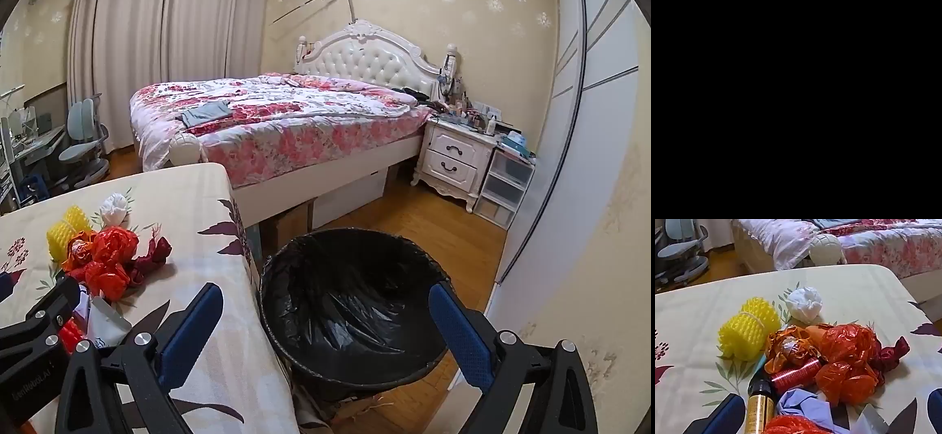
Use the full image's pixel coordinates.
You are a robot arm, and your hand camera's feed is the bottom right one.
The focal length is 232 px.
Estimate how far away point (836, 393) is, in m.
0.193
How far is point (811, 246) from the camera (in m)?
0.613
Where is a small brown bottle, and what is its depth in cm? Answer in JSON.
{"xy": [756, 416], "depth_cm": 17.3}
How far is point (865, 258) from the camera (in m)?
0.743
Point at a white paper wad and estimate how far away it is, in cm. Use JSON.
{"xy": [805, 303], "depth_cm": 28.5}
